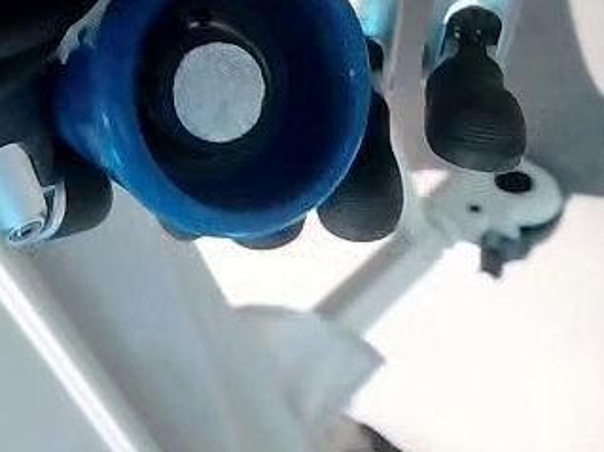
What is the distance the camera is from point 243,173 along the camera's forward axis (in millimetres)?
79

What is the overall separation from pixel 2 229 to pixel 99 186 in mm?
16

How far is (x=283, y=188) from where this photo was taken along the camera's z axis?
7.9cm

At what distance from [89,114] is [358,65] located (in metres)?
0.035

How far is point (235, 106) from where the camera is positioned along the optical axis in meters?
0.077

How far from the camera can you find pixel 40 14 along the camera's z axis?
0.059m

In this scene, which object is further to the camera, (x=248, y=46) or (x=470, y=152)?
(x=470, y=152)

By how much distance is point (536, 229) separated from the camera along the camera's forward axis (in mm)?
574

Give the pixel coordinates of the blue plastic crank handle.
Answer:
(218,99)

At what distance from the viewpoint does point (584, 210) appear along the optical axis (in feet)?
1.984

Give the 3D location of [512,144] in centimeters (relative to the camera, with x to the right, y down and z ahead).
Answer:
(3.9, -1.5, 11.2)

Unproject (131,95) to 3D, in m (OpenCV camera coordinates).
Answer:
(-0.020, -0.016, 0.070)

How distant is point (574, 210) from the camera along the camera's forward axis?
61.1 centimetres

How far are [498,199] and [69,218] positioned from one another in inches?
20.51

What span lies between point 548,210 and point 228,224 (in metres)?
0.543

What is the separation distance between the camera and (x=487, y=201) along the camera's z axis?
1.865ft
